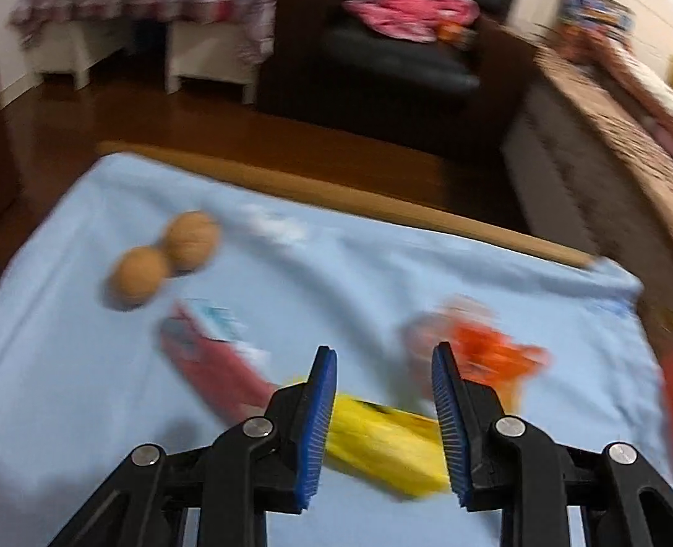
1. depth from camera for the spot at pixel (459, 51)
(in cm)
roughly 122.1 centimetres
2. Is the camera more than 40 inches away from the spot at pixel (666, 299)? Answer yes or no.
no
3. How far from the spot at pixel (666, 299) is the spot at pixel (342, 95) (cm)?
roughly 113.2 centimetres
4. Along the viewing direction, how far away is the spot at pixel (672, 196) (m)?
roughly 0.507 metres
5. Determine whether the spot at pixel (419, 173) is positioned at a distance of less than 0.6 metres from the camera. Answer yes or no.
no
